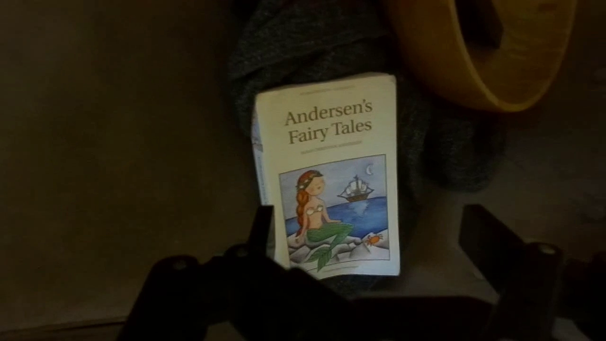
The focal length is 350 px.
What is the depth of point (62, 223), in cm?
24.5
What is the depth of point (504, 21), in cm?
44.3
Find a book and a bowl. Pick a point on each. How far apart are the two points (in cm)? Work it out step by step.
Book: pixel (331, 138), depth ≈ 31.4 cm
Bowl: pixel (433, 57), depth ≈ 30.0 cm
Gap across the image ≈ 11.1 cm
Depth gap = 31.4 - 30.0 = 1.4 cm
Straight-line distance = sqrt(gap across the image^2 + depth gap^2) = sqrt(11.1^2 + 1.4^2) = 11.2 cm
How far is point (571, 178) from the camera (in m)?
0.400
